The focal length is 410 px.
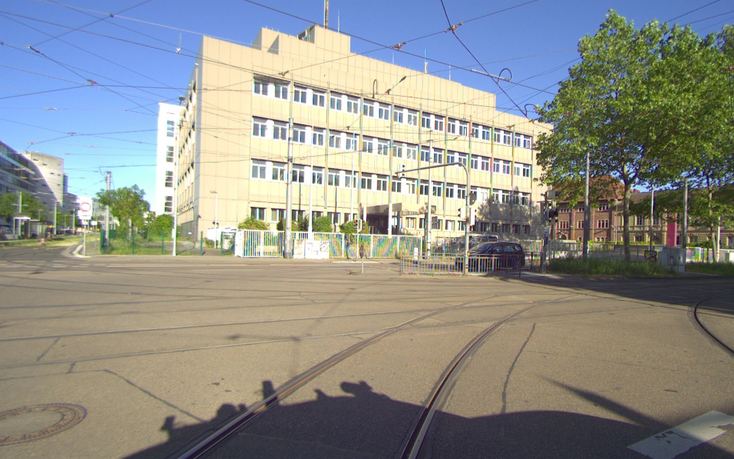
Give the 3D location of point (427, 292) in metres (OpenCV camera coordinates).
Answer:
(1.76, 1.76, 11.66)

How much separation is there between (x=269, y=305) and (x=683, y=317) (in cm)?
894

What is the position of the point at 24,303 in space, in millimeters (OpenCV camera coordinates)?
(-6727, 1400, 7983)

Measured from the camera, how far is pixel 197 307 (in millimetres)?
8152

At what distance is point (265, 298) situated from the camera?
30.6ft

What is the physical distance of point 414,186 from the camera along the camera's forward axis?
57473 millimetres

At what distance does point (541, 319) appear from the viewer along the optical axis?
26.5 ft

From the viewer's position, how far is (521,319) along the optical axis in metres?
7.94

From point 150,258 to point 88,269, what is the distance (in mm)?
7864

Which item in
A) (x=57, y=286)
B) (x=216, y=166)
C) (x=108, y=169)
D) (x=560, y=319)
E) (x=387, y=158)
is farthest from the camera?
(x=387, y=158)

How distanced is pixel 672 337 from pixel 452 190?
181 feet

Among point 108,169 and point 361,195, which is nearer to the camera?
point 108,169

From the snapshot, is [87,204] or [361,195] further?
[361,195]

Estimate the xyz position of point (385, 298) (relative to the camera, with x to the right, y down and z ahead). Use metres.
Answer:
(0.48, 1.67, 10.18)

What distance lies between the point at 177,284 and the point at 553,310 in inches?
396

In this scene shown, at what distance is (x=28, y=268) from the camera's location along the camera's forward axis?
1424 centimetres

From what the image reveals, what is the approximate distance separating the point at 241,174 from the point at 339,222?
12.1 m

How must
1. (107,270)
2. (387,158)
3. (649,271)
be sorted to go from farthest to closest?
(387,158), (649,271), (107,270)

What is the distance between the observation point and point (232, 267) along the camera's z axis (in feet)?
58.0

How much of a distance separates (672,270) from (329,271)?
21398mm

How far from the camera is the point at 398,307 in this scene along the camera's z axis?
8703 mm

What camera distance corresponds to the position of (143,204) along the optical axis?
106ft

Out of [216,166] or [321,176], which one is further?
[321,176]
